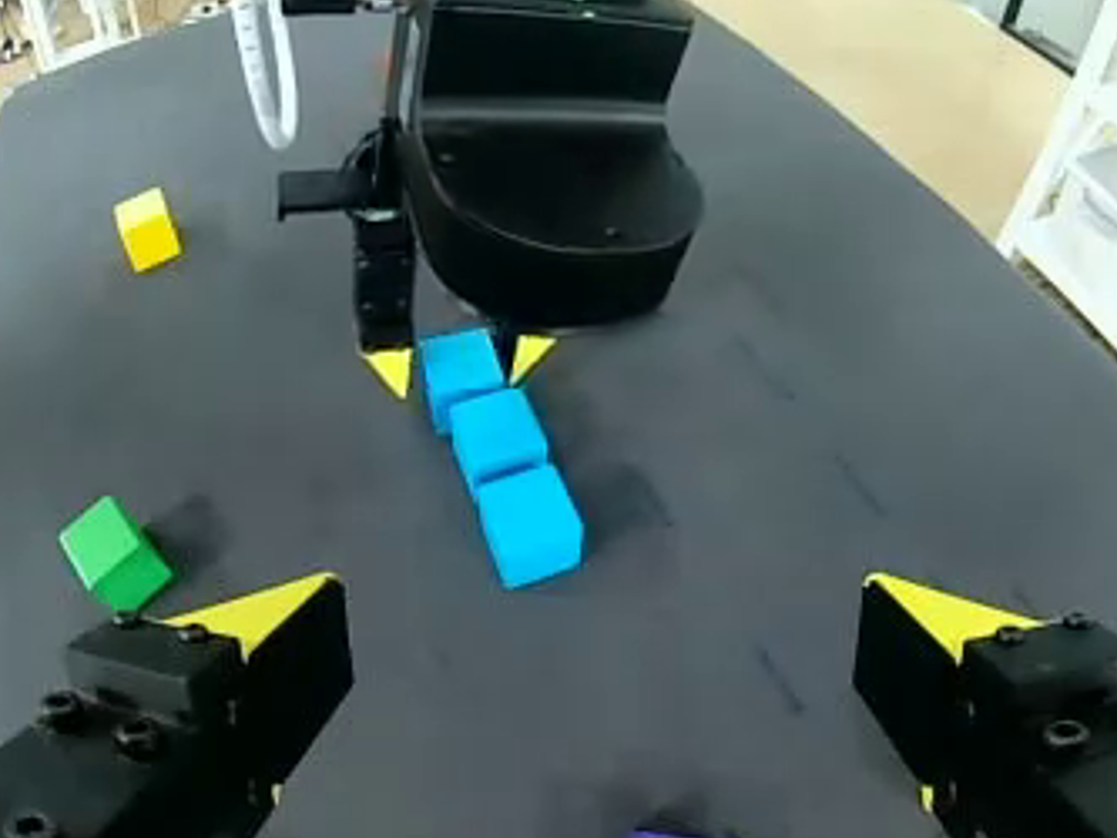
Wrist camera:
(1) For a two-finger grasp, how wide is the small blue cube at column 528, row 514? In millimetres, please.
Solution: Maybe 32 millimetres.
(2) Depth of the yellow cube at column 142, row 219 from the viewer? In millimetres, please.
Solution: It's 322 millimetres away.
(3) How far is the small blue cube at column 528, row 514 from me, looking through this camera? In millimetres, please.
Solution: It's 238 millimetres away.
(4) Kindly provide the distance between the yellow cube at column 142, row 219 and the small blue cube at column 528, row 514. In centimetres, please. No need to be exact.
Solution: I'd say 28 centimetres.
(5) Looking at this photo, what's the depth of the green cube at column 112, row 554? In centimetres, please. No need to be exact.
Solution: It's 20 centimetres away.
